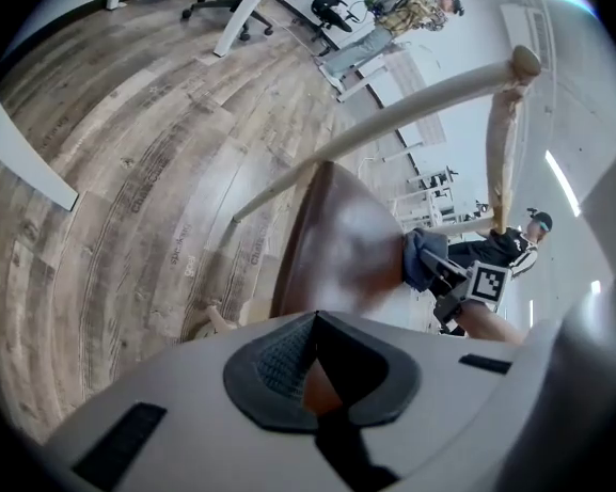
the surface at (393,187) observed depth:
173 centimeters
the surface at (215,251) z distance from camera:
46 centimeters
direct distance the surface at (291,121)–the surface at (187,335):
102 centimeters
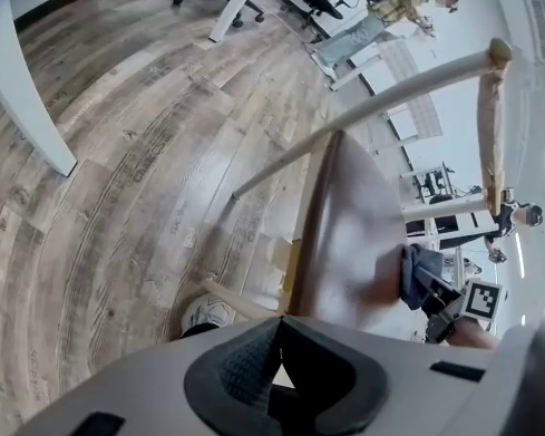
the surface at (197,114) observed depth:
54 centimeters
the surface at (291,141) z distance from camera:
81 centimeters
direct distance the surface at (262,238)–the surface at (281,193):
21 centimeters
